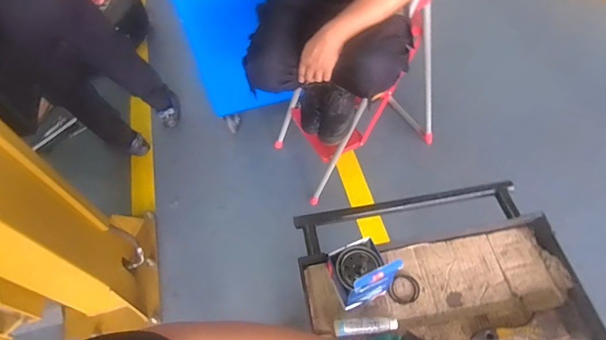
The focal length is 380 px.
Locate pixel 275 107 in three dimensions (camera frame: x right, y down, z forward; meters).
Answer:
(-0.134, -0.300, 1.852)

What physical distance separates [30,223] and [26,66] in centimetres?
57.0

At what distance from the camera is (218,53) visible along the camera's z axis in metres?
1.67

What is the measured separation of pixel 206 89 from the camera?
5.869 ft

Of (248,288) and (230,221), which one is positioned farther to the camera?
(230,221)

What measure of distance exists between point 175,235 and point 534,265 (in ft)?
4.58

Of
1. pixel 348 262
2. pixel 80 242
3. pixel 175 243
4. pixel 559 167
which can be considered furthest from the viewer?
pixel 175 243

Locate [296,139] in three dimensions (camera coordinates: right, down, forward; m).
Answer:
(-0.028, -0.145, 1.814)

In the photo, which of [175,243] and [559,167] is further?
[175,243]

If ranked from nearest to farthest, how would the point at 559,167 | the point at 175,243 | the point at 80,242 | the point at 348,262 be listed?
the point at 348,262 < the point at 80,242 < the point at 559,167 < the point at 175,243

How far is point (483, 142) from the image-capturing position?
1639 mm

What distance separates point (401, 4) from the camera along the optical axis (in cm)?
92.8

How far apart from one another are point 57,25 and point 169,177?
2.464 feet

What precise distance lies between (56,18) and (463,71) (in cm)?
159.1

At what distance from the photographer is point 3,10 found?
1.20 meters

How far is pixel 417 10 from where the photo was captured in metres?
1.11

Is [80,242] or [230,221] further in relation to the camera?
[230,221]

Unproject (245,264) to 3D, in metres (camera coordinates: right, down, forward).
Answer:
(-0.236, 0.387, 1.574)

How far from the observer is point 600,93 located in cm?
129.5

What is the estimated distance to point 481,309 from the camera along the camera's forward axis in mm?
654

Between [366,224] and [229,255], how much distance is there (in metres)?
0.59

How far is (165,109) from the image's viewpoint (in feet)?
6.33

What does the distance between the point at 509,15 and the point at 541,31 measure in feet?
0.45
